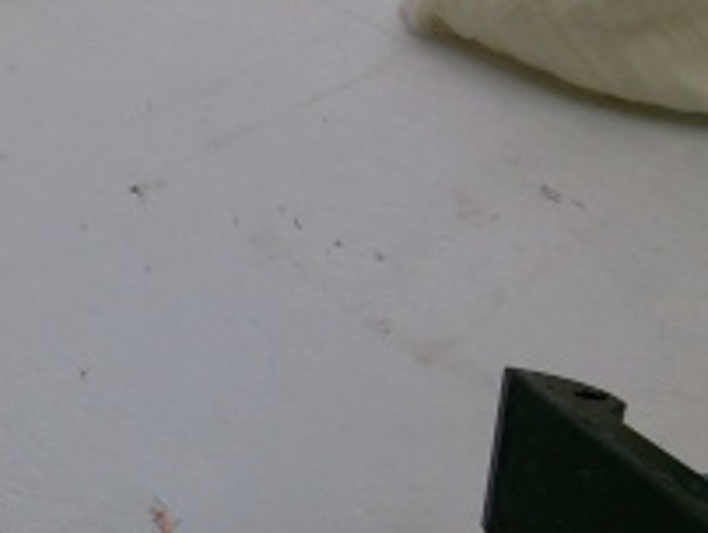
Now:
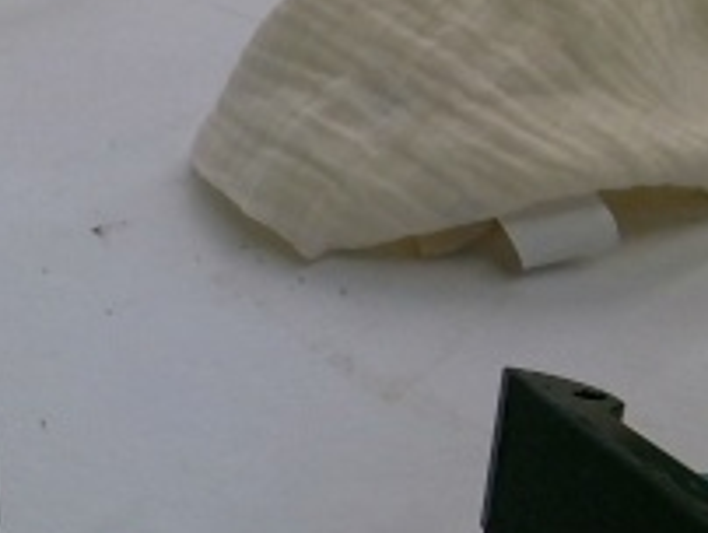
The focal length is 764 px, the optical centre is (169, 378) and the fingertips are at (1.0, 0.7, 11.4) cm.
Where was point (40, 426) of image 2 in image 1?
[79, 376]
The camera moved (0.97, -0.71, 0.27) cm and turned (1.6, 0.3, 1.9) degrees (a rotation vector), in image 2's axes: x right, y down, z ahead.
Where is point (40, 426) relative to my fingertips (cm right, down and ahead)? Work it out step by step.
Same point in image 1: (79, 376)
Lens distortion: small
Without the rotation = (79, 376) rotated by (-1.6, -0.3, -1.9) degrees = (75, 400)
Shift in x = 75 - 40 = 35 px
Pixels from centre = 75 - 169 = -94 px
Depth = (focal length · move right - pixels from centre · move ahead) / shift = (764 · 0.97 - (-94) · 0.27) / 35 = (741.08 - (-25.38)) / 35 = 766.46 / 35 = 21.9 cm
Right of the camera = (x - centre x) · depth / focal length = (40 - 169) · 21.9 / 764 = -3.7 cm
Down from the camera = (y - centre y) · depth / focal length = (426 - 378) · 21.9 / 764 = 1.4 cm
From the fingertips = (right, down, depth) - fingertips = (-3.7, 1.4, 21.9) - (1.0, 0.7, 11.4) = (-4.7, 0.7, 10.5) cm
Between the fingers? no
